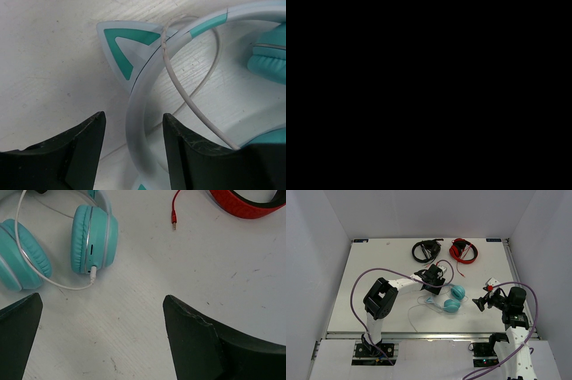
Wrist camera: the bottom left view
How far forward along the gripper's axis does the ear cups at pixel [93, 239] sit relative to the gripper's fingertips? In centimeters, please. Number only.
11.0

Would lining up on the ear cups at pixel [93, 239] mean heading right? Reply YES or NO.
NO.

